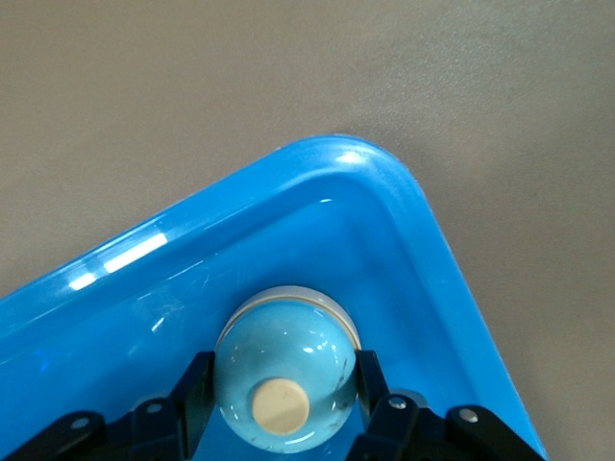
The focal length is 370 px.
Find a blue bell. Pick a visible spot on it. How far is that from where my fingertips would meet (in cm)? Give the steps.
Where the fingertips would meet: pixel (285, 367), depth ≈ 16.4 cm
Blue bell: pixel (289, 369), depth ≈ 12.9 cm
Forward = object depth − fingertip depth = 12.9 − 16.4 = -3.5 cm
Right of the fingertips ≈ 0.4 cm
Down from the fingertips ≈ -1.2 cm
Straight-line distance = √(forward² + right² + down²) = √((-3.5)² + 0.4² + (-1.2)²) = 3.7 cm
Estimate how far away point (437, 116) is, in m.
0.159
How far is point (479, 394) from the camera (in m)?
0.138
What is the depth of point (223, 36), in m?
0.157
